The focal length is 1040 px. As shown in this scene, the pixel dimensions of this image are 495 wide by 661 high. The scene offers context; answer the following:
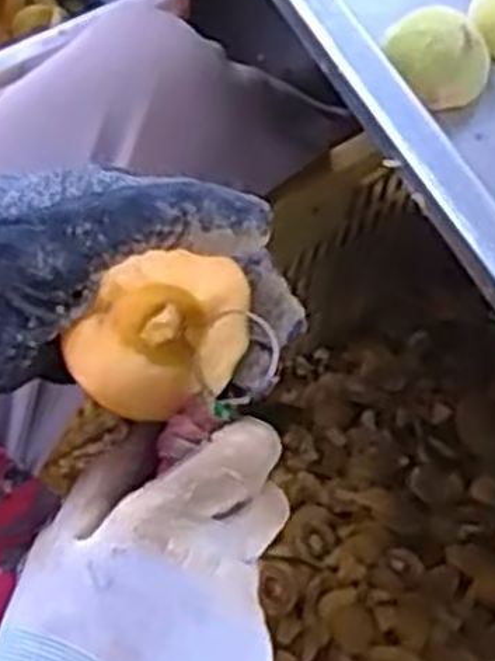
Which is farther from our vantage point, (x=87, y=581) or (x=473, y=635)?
(x=473, y=635)

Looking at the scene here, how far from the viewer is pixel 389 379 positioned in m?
0.850

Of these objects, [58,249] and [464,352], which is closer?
[58,249]

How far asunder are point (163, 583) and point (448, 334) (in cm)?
59.9

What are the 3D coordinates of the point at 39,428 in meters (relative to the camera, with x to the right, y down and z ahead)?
(-0.102, 0.048, 0.507)

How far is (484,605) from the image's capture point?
72.5 centimetres

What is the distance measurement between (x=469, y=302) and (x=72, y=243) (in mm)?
604

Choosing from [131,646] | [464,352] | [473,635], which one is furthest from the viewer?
[464,352]

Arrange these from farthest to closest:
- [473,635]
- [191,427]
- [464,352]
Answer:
[464,352], [473,635], [191,427]

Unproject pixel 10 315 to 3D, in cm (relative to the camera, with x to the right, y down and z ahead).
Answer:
(-7.7, -0.5, 33.6)

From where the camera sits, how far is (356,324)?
855mm

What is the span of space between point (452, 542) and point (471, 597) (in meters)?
0.039

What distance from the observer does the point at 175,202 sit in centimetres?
34.5

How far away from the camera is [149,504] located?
1.088 ft

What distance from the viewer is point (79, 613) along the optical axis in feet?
1.068

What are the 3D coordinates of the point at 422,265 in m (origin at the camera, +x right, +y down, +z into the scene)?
(0.141, -0.052, 0.867)

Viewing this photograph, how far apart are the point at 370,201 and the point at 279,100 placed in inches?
3.85

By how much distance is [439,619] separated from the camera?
27.65 inches

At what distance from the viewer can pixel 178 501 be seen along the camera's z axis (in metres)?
0.333

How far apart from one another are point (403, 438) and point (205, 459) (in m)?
0.497

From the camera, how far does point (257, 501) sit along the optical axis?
0.363 metres

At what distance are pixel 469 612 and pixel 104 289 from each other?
1.488ft
